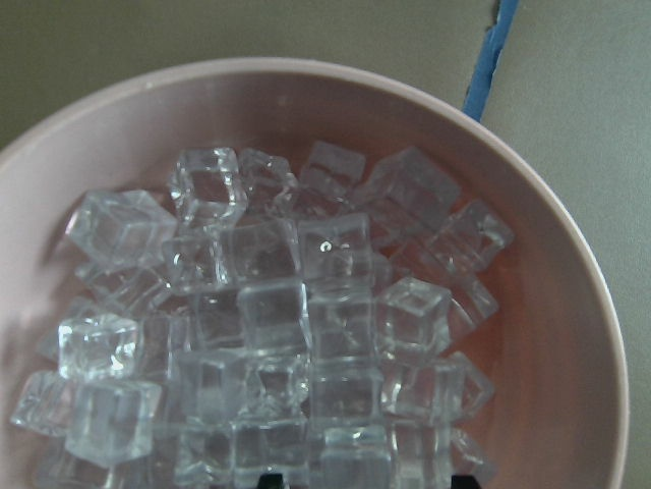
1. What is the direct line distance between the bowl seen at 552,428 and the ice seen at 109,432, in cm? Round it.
15 cm
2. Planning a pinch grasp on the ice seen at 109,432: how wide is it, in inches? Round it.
1 in
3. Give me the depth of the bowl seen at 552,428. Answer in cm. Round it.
16 cm
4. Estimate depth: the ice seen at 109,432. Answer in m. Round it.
0.15 m
